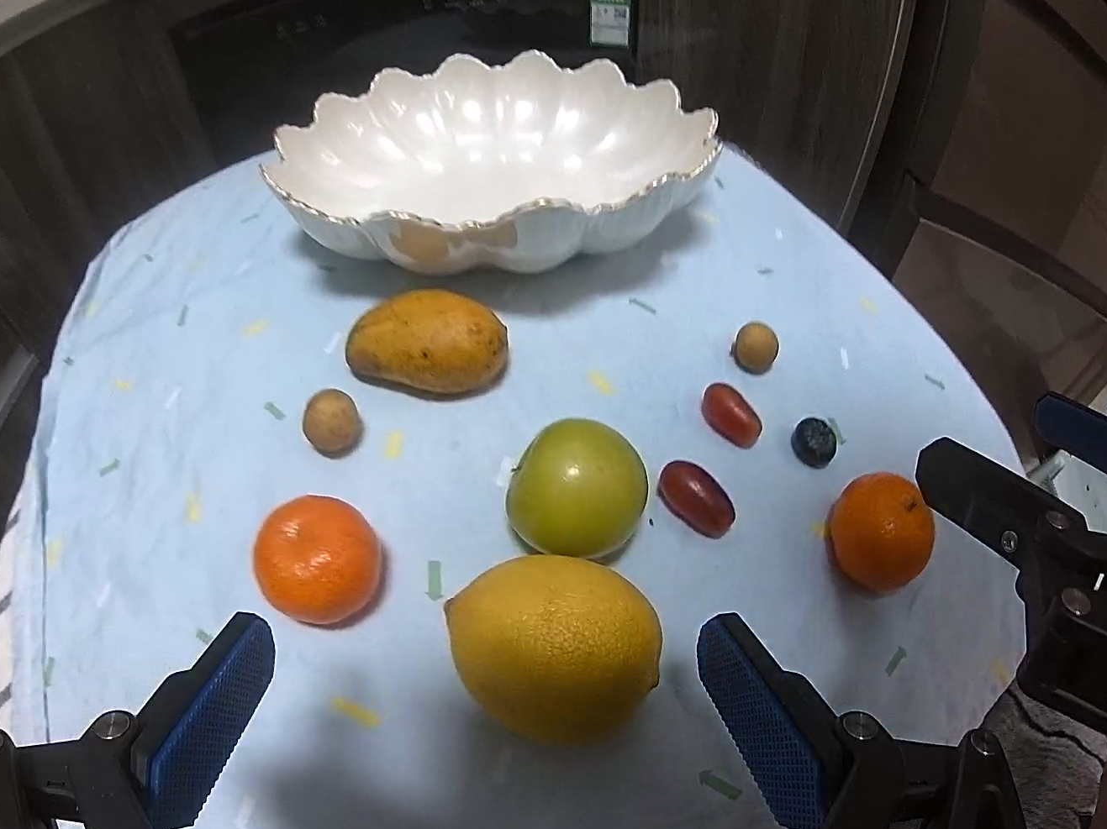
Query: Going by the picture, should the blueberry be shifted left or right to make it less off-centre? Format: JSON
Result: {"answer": "left"}
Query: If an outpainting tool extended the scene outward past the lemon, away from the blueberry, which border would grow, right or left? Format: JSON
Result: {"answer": "left"}
